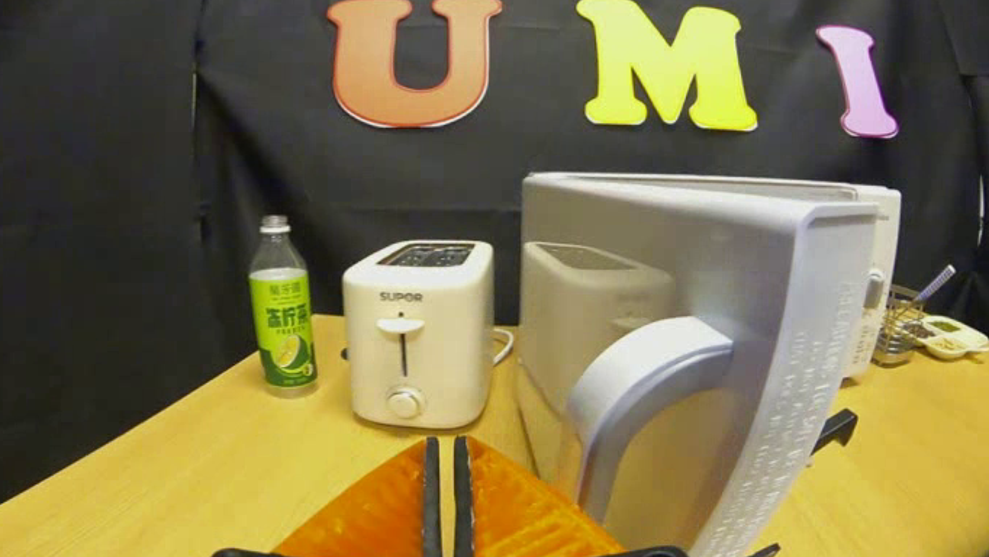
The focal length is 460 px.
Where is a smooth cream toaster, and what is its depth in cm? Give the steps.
Position in the image: (418, 289)
Opposite edges: (347, 335), (487, 335)
Size in the image = 487 - 347 = 140 px
Real size ≈ 11.5 cm
Depth = focal length · real size / size in the image = 460 · 11.5 / 140 = 37.8 cm
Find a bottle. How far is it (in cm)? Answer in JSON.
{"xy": [276, 270], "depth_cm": 40.1}
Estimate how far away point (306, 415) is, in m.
0.387
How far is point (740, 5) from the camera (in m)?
0.672
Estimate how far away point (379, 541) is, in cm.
8.2
